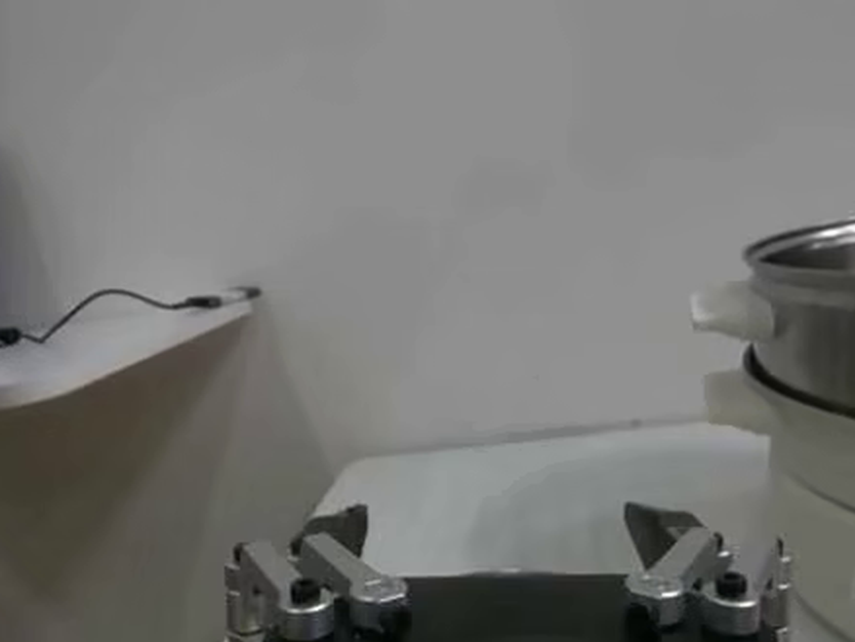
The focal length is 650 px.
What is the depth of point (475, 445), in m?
0.772
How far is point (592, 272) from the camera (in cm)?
70.1
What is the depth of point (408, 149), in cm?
69.4
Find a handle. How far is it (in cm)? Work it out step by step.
Position in the image: (729, 311)
Endpoints: (692, 311), (772, 311)
Span in the image = 772 - 692 = 80 px
True span ≈ 4.4 cm
Distance from the camera = focal length * true span / span in the image = 650 * 4.4 / 80 = 35.8 cm
